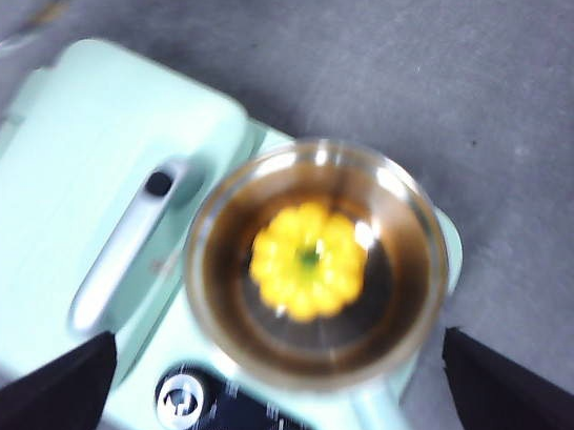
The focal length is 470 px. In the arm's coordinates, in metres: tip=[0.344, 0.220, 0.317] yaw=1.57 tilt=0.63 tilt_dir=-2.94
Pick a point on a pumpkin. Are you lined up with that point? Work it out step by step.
Pumpkin: at (308, 260)
Going straight down, the gripper lands at: (317, 349)
Error right in the image ≈ -0.006 m
Error up in the image ≈ 0.057 m
Image right, in the arm's axes = (cos(yaw), sin(yaw)) = (cos(1.57), sin(1.57)) = (0.001, 1.000)
Image up, in the arm's axes = (-sin(yaw), cos(yaw)) = (-1.000, 0.001)
Move = error right · image right + error up · image up = -0.006 · (0.001, 1.000) + 0.057 · (-1.000, 0.001) = (-0.057, -0.006) m
Target = tip + move = (0.344, 0.220) + (-0.057, -0.006) = (0.287, 0.214) m
Distance to move = √((-0.057)² + (-0.006)²) = 0.057 m
Lined up (within 0.02 m)? 0.057 ≥ 0.02, so no
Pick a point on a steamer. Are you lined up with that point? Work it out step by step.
Steamer: at (419, 208)
Going straight down, the gripper lands at: (317, 349)
Error right in the image ≈ 0.059 m
Error up in the image ≈ 0.077 m
Image right, in the arm's axes = (cos(yaw), sin(yaw)) = (cos(1.57), sin(1.57)) = (0.001, 1.000)
Image up, in the arm's axes = (-sin(yaw), cos(yaw)) = (-1.000, 0.001)
Move = error right · image right + error up · image up = 0.059 · (0.001, 1.000) + 0.077 · (-1.000, 0.001) = (-0.077, 0.059) m
Target = tip + move = (0.344, 0.220) + (-0.077, 0.059) = (0.267, 0.279) m
Distance to move = √((-0.077)² + 0.059²) = 0.097 m
Lined up (within 0.02 m)? 0.097 ≥ 0.02, so no
